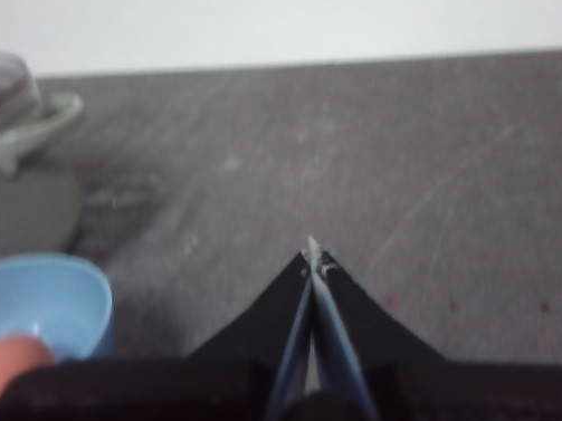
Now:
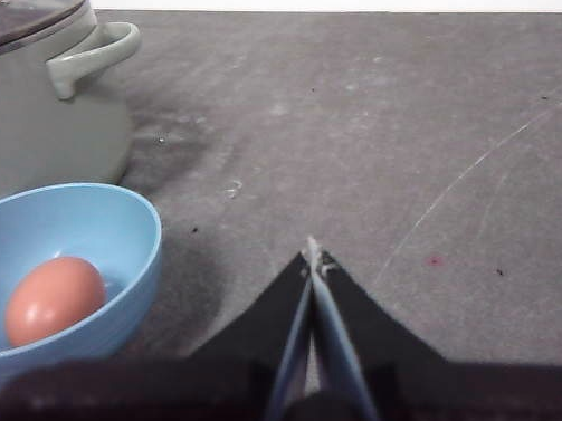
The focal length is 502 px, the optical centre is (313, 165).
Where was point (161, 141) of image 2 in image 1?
[113, 205]
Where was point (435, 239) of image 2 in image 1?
[389, 279]
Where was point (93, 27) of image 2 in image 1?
[37, 100]
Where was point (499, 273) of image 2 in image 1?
[452, 306]
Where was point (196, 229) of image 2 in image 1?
[151, 291]
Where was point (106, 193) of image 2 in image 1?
[55, 264]
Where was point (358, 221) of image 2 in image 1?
hidden
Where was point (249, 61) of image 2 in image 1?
[201, 118]
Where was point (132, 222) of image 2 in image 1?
[83, 291]
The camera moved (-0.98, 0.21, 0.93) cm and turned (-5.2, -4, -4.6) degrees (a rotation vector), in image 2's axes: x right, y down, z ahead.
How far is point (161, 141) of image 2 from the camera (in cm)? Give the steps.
Same point in image 1: (113, 205)
Lens distortion: small
Corrected for the turn = (113, 205) rotated by (5.2, 4, 4.6) degrees = (152, 145)
Shift in x = 152 − 161 = -9 px, too small to triangulate
Depth by eye ≈ 44.9 cm
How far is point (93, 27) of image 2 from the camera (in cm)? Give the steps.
Same point in image 1: (37, 100)
Lens distortion: small
Corrected for the turn = (37, 100) rotated by (5.2, 4, 4.6) degrees = (84, 36)
Shift in x = 84 − 93 = -9 px, too small to triangulate
Depth by eye ≈ 33.2 cm
